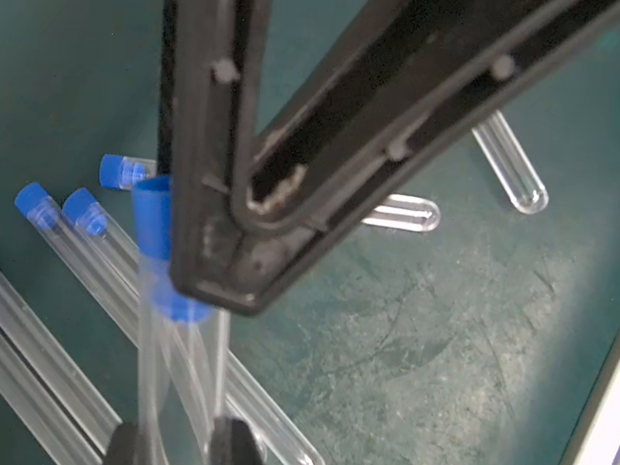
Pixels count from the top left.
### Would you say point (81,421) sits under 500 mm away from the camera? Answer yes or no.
yes

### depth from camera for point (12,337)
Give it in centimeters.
22

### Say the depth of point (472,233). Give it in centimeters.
26

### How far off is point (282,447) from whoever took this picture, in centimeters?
23

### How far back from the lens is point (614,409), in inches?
10

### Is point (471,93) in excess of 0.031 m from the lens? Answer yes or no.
yes

